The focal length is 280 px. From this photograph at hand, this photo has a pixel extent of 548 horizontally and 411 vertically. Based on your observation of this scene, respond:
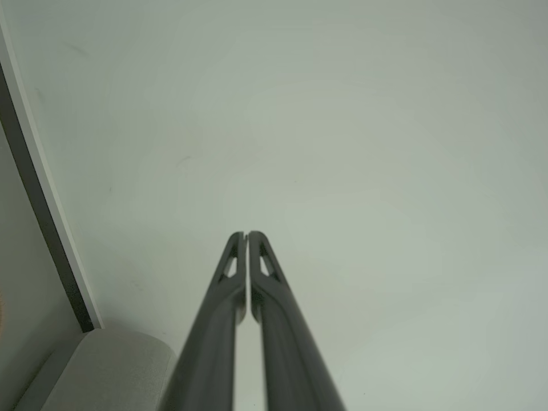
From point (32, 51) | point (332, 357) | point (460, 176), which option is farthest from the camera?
point (332, 357)

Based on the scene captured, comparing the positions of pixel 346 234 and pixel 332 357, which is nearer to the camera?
pixel 346 234

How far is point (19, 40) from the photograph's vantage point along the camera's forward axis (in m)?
0.475

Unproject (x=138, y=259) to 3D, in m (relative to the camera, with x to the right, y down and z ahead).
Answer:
(-0.364, 0.145, 0.716)

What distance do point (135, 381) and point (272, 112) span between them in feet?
2.163

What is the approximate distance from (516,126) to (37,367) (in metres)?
1.222

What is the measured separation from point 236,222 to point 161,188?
0.642 ft

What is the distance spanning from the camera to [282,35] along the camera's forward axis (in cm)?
51.9

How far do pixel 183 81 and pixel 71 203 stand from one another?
16.05 inches

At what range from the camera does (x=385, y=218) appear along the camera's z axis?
706mm

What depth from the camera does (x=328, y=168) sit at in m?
0.641

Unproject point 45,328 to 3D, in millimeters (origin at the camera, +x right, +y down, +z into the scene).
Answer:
(-589, 319, 640)

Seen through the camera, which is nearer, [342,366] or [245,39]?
[245,39]

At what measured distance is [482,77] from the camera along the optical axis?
57.8cm

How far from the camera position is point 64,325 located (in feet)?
2.358

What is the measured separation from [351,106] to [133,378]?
29.62 inches

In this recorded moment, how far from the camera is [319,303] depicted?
82.1 centimetres

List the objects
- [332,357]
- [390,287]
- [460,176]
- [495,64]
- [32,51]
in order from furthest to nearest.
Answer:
[332,357] > [390,287] > [460,176] > [495,64] > [32,51]

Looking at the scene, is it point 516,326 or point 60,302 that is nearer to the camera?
point 60,302

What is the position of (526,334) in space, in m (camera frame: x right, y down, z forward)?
(0.778, 0.400, 0.910)

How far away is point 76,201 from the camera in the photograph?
0.630 m

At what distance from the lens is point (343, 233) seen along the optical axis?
28.31 inches

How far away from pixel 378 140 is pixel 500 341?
0.798m
